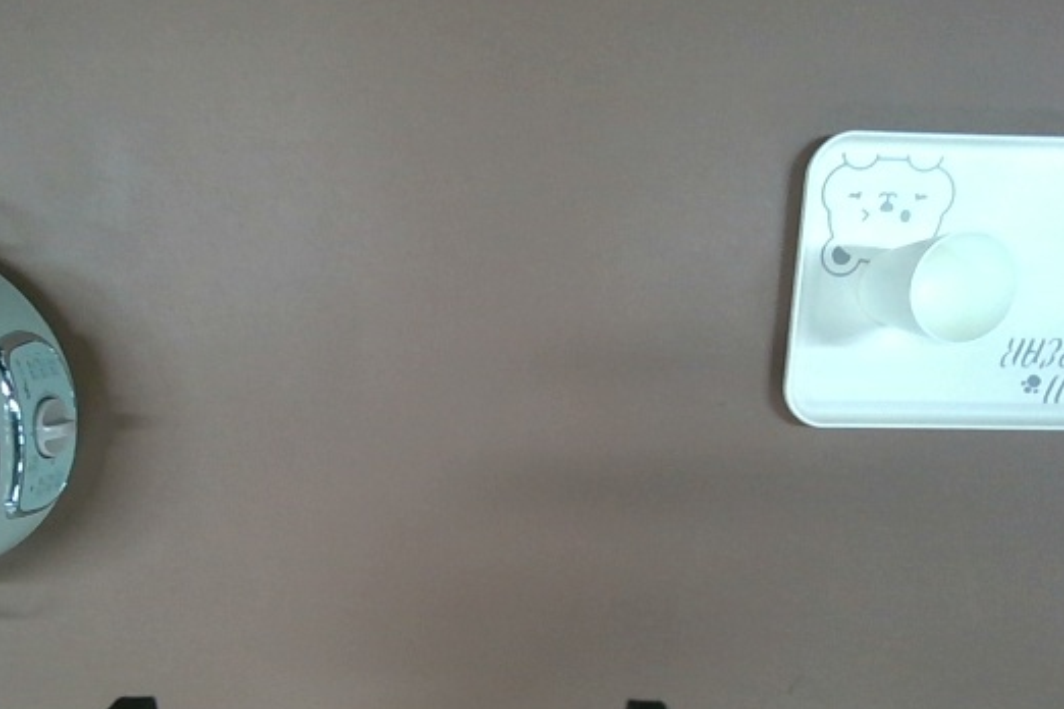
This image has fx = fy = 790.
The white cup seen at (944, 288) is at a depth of 55 centimeters.
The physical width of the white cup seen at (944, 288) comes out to 7 centimeters.
